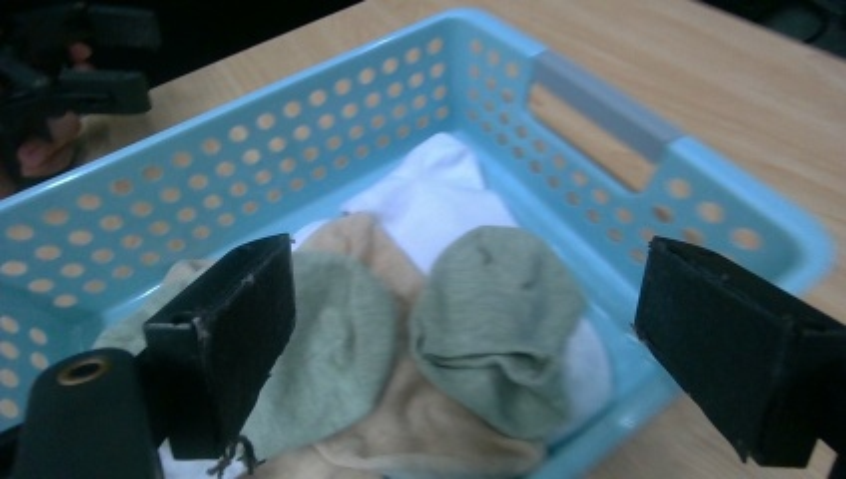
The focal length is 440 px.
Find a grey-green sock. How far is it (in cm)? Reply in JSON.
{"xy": [501, 304], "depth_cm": 18.6}
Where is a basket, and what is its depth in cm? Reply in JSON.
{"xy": [250, 172], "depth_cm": 23.8}
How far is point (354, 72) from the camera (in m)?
0.235
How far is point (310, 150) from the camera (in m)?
0.250
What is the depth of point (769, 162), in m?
0.267
